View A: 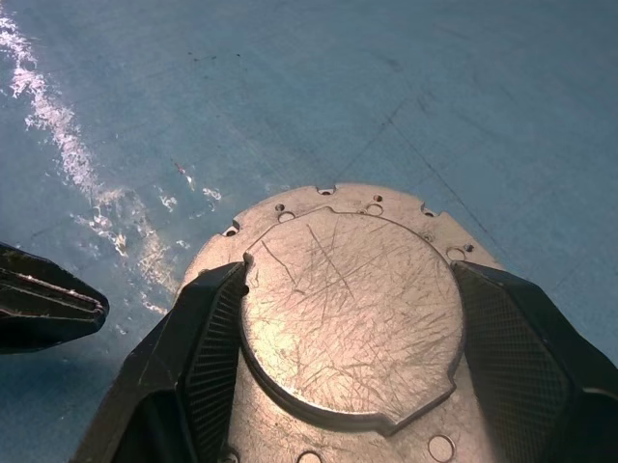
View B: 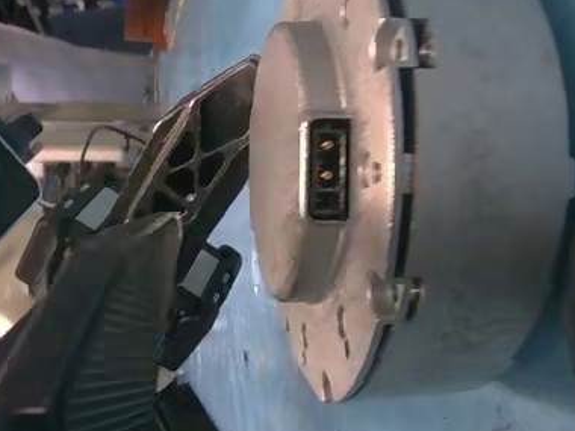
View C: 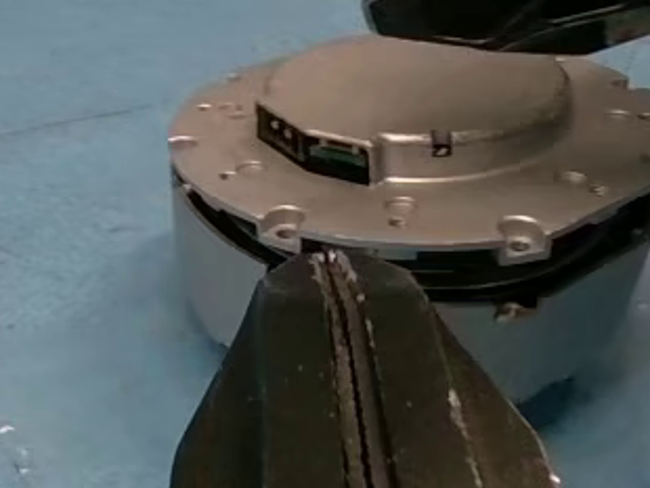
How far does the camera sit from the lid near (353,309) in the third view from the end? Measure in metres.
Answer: 0.092
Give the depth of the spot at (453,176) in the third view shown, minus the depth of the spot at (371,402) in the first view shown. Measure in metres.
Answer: 0.048
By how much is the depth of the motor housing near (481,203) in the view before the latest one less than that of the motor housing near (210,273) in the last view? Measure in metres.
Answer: 0.055
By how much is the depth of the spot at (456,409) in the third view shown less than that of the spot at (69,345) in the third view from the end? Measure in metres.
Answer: 0.058
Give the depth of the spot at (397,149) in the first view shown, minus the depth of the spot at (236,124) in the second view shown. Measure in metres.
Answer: 0.042
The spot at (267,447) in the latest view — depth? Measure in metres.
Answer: 0.066
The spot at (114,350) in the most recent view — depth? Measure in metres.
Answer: 0.166
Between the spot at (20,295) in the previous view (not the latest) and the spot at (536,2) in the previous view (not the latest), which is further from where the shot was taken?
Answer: spot at (20,295) in the previous view (not the latest)
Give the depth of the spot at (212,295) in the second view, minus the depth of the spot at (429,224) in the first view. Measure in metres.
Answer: 0.064
